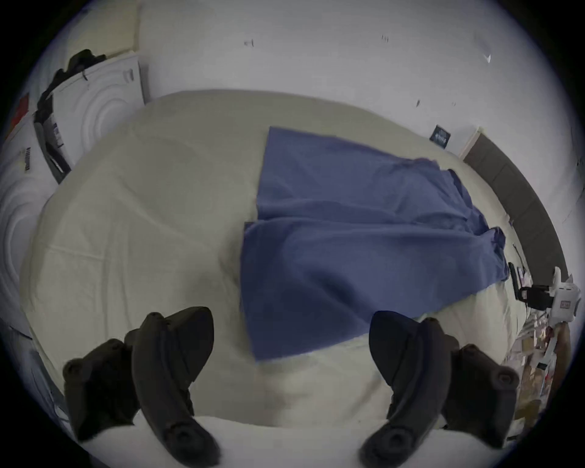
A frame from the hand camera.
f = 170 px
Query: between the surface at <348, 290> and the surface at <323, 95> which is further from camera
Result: That would be the surface at <323, 95>.
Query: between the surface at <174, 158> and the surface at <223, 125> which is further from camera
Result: That would be the surface at <223, 125>.
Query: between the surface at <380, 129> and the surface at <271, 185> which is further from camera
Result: That would be the surface at <380, 129>.
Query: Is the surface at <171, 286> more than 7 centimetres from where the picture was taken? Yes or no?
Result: yes
